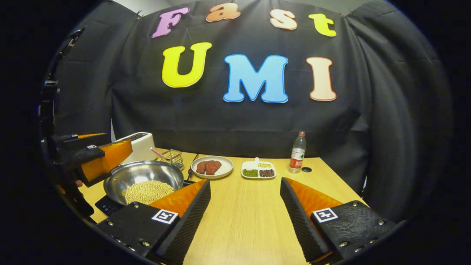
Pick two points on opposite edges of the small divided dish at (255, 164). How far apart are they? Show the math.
Physical size ~ 16.6 cm
Opposite edges: (241, 168), (275, 168)
Size in the image = 275 - 241 = 34 px
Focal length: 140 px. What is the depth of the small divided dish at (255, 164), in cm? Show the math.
Depth = focal length * physical size / size in the image = 140 * 16.6 / 34 = 68.4 cm
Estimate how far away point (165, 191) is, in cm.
35.2
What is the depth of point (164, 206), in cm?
7.8
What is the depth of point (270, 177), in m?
0.569
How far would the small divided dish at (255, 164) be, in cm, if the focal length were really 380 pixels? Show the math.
Depth = focal length * physical size / size in the image = 380 * 16.6 / 34 = 185.5 cm
